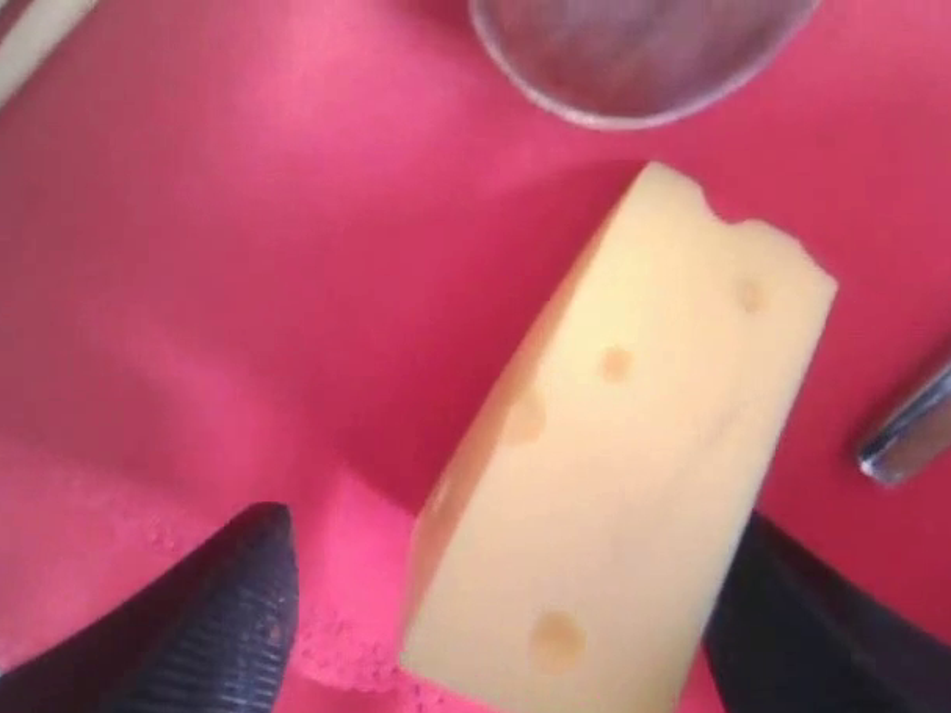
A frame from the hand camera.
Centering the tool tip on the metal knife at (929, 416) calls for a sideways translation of 6.3 centimeters to the right.
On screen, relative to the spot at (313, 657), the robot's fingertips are higher.
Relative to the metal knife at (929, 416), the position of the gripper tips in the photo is lower.
